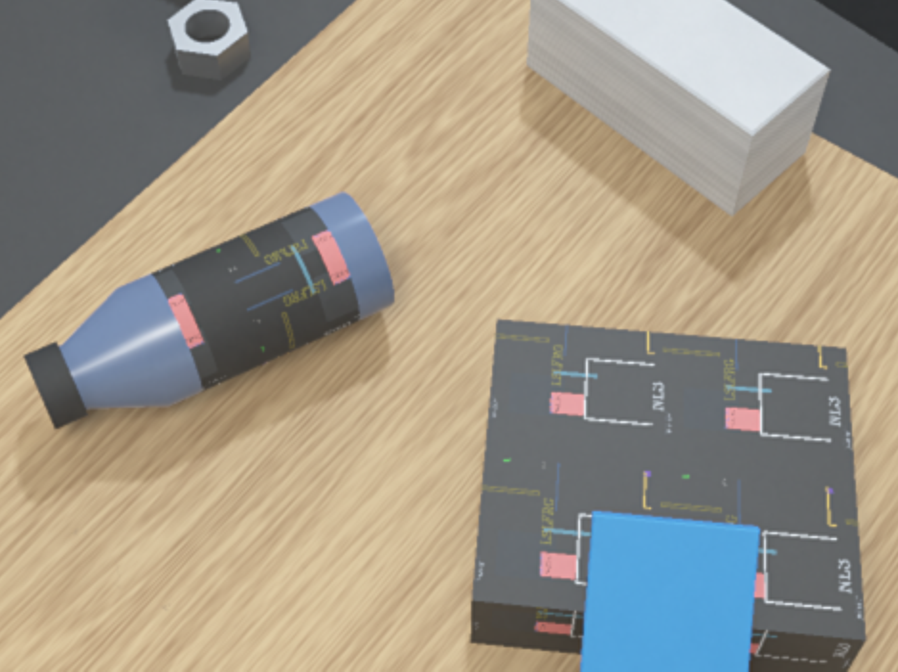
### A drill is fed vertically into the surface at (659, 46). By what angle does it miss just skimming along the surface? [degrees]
90°

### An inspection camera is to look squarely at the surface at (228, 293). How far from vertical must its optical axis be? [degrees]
20°

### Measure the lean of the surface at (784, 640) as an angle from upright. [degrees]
2°

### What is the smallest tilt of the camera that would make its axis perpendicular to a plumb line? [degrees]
58°

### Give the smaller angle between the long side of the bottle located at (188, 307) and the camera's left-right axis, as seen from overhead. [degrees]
28°

